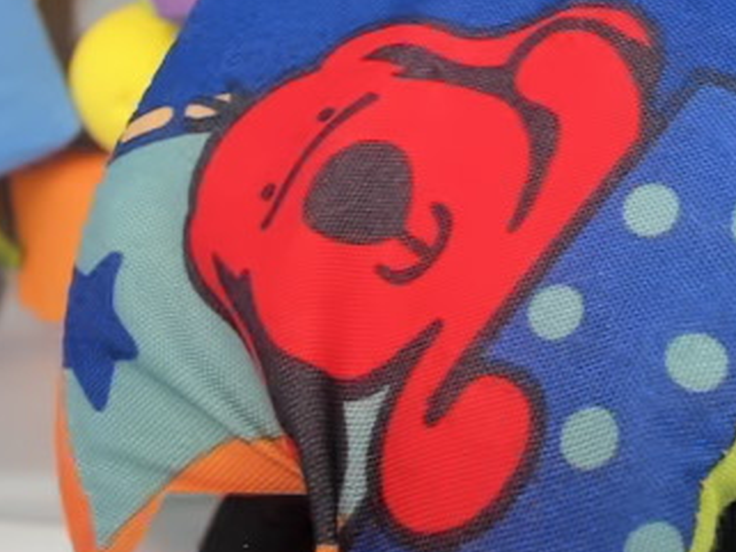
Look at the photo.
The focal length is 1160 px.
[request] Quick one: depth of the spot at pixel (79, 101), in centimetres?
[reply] 46.1 centimetres.
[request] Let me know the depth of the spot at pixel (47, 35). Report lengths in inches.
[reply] 19.7 inches.
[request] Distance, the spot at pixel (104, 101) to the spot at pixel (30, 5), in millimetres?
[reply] 45 millimetres.
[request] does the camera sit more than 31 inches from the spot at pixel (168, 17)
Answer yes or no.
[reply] No.
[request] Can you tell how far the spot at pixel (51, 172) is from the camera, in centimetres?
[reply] 48.8 centimetres.
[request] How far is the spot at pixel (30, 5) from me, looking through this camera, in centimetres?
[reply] 45.4 centimetres.
